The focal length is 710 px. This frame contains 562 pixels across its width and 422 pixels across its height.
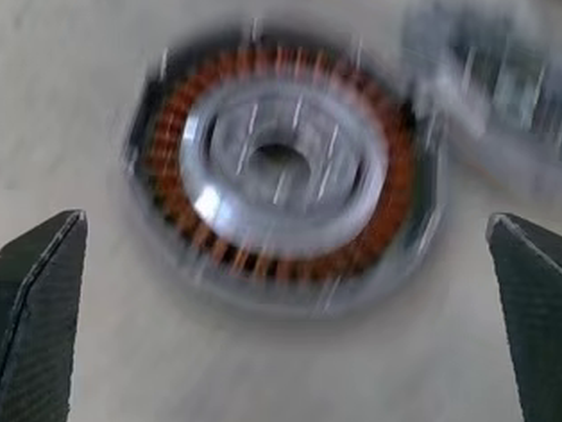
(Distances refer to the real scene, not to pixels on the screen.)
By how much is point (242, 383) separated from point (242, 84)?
93mm

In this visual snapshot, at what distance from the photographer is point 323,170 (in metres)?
0.218

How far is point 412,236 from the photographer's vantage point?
0.214m

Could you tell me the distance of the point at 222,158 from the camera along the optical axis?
21.3 centimetres

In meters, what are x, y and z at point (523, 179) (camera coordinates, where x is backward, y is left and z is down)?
(-0.228, -0.075, -0.010)

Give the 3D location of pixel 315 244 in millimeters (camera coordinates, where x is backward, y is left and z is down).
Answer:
(-208, -10, 9)

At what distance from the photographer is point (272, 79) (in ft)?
0.740

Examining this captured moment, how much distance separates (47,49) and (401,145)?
0.394 ft

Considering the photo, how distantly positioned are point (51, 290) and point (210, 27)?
17.4 centimetres

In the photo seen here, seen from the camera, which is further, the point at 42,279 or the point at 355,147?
the point at 355,147

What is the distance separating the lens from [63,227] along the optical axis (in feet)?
0.313

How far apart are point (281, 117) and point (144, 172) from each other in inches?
1.84

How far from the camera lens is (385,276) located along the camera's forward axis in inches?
8.16

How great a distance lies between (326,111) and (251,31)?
42 mm

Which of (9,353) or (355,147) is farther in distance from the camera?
(355,147)

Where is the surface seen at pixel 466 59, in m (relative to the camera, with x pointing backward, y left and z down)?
(-0.243, -0.063, -0.052)

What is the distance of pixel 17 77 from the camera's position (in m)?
0.218

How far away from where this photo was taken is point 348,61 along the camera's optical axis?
0.770 ft

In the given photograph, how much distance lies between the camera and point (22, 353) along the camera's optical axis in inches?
2.92
